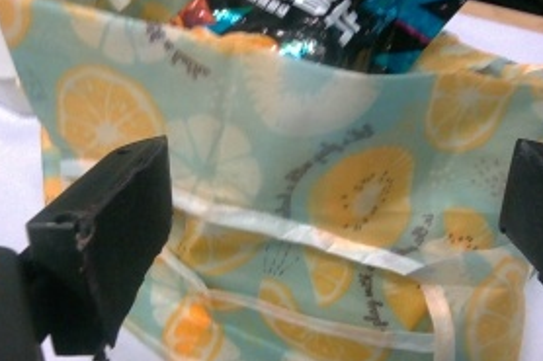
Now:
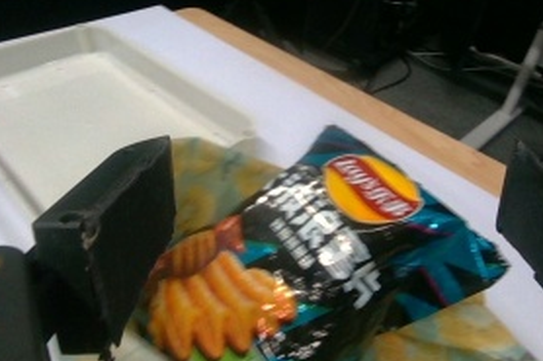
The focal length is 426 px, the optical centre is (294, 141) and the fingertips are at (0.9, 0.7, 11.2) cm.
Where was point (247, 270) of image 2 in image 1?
[222, 37]
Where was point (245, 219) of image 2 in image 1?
out of view
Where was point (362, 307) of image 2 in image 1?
[346, 46]
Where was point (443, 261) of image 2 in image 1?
[418, 4]
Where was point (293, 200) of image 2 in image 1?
out of view
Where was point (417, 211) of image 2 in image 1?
out of view
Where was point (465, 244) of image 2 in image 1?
out of view
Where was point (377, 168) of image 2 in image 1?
out of view
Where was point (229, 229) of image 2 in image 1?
[196, 7]
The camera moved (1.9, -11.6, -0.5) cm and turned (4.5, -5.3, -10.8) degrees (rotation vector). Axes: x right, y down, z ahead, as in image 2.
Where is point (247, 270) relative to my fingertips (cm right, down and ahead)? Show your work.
In image 1: (222, 37)
Lens distortion: small
With the camera's turn undone = (222, 37) rotated by (-4.5, 5.3, 10.8) degrees = (280, 65)
Parallax in y = 65 - 270 = -205 px
Pixels from centre = 65 - 141 = -76 px
Depth = (focal length * move down - pixels from centre * move ahead) / parallax = (426 * (-11.6) - (-76) * (-0.5)) / (-205) = (-4941.6 - 38) / (-205) = -4979.6 / (-205) = 24.3 cm
Right of the camera = (x - centre x) * depth / focal length = (247 - 294) * 24.3 / 426 = -2.7 cm
Down from the camera = (y - centre y) * depth / focal length = (270 - 141) * 24.3 / 426 = 7.4 cm
From the fingertips = (right, down, depth) - fingertips = (-2.7, 7.4, 24.3) - (0.9, 0.7, 11.2) = (-3.6, 6.7, 13.1) cm
If I closed now, would that point be between the fingertips? no
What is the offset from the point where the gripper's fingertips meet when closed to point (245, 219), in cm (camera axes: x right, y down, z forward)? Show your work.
In image 1: out of view, so can't triangulate
Estimated depth ≈ 25.3 cm
Right of the camera = (x - centre x) * depth / focal length = (245 - 294) * 25.3 / 426 = -2.9 cm
Down from the camera = (y - centre y) * depth / focal length = (219 - 141) * 25.3 / 426 = 4.6 cm
From the fingertips = (right, down, depth) - fingertips = (-2.9, 4.6, 25.3) - (0.9, 0.7, 11.2) = (-3.8, 3.9, 14.1) cm
If I closed now, would that point be between the fingertips? no
